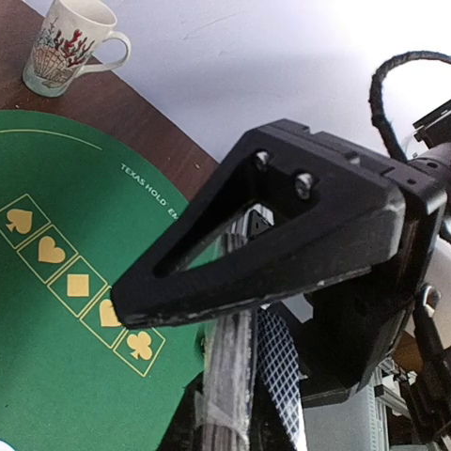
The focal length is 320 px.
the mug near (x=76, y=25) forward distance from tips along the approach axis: 30.6 centimetres
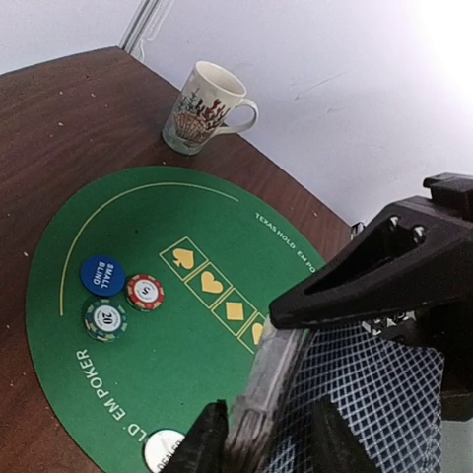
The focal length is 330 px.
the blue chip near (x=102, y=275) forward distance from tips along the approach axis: 20.6 centimetres
